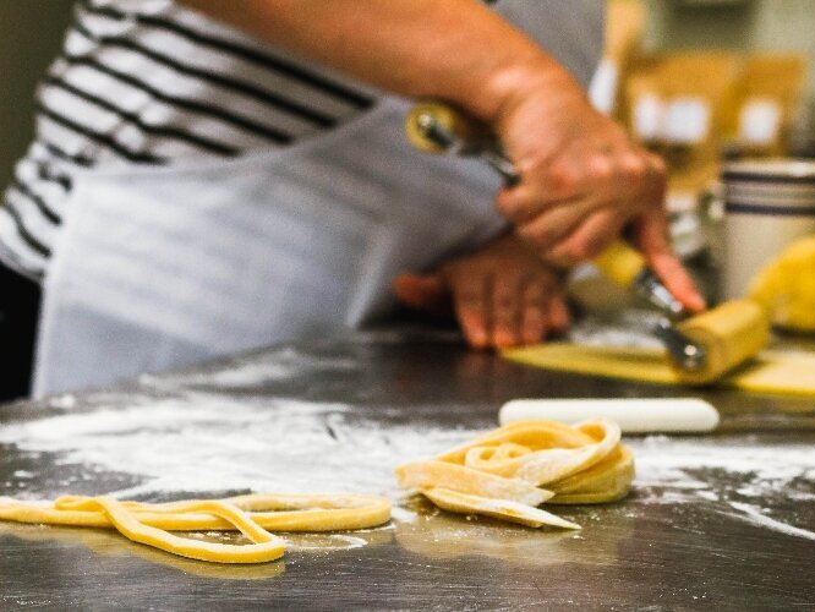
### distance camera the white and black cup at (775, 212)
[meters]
1.372 m

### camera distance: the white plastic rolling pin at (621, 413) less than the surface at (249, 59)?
Yes

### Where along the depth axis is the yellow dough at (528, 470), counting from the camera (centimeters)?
85.1 cm

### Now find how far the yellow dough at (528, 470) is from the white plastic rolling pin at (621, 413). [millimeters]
114 mm

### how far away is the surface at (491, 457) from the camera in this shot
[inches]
34.6 in

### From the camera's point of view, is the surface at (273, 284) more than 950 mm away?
Yes

